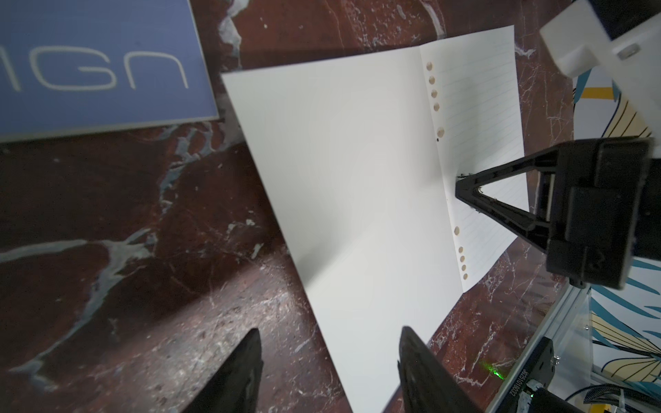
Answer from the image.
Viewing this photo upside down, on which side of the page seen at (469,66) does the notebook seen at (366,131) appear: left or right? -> right
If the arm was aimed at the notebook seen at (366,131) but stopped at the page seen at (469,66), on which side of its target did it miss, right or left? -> right
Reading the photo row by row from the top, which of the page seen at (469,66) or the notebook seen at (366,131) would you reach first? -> the page
